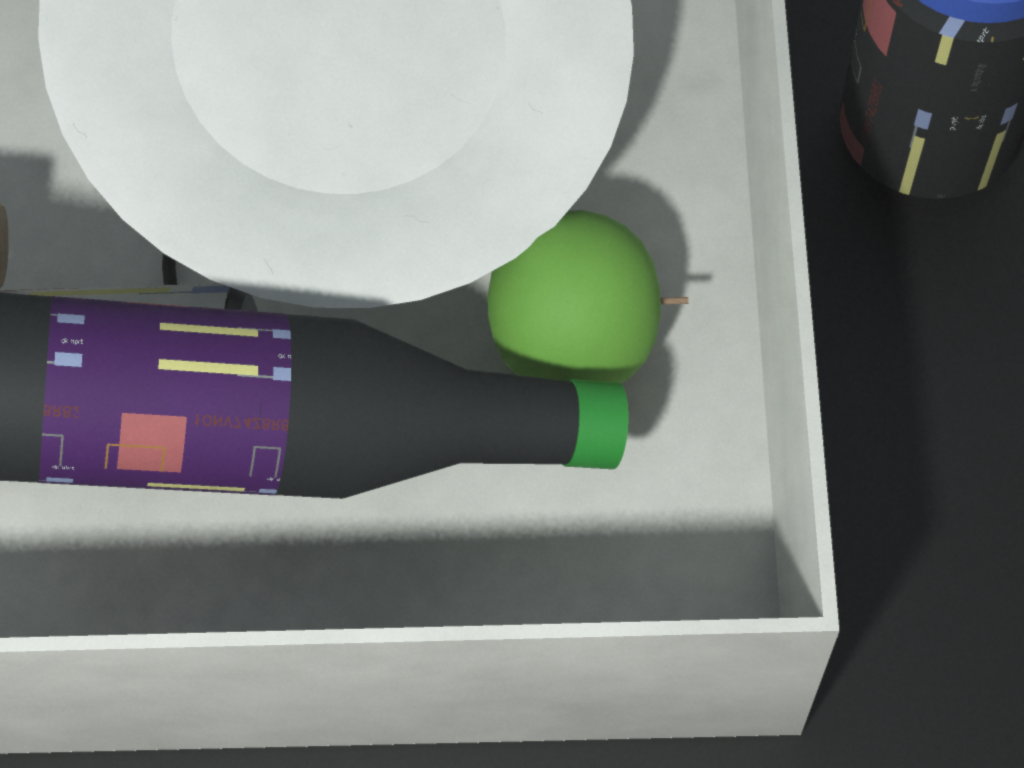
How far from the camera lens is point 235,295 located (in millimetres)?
681

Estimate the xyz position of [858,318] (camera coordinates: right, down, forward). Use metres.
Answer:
(0.132, -0.025, 0.737)

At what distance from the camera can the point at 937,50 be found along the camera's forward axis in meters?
0.665

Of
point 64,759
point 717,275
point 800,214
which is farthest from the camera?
point 717,275

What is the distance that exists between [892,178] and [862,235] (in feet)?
0.081

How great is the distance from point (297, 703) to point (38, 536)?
5.61 inches

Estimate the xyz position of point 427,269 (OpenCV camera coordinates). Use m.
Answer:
(-0.030, -0.040, 0.675)

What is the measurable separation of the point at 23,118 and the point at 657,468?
298mm

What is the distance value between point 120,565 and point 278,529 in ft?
0.192

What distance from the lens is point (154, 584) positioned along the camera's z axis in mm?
700

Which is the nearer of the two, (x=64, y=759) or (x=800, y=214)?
(x=800, y=214)

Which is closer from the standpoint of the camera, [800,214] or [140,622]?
[800,214]

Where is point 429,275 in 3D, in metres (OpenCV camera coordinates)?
(-0.029, -0.038, 0.674)

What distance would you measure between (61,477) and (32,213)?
0.191m

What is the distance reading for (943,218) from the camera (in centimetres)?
75.3

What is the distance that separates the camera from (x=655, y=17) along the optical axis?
793 mm

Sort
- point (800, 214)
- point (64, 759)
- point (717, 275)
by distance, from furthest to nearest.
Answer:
point (717, 275), point (64, 759), point (800, 214)

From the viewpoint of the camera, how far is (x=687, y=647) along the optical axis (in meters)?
0.574

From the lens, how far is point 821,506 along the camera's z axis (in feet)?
1.894

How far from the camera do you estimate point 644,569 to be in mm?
694

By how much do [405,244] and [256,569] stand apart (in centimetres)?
13.1

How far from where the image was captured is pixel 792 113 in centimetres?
63.5

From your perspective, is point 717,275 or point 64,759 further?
point 717,275
